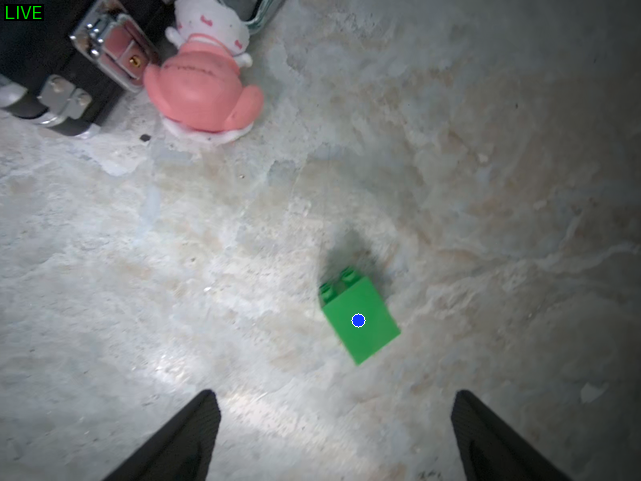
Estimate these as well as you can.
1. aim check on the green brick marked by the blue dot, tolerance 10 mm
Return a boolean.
False
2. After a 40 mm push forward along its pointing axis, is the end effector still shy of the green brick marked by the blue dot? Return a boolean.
True
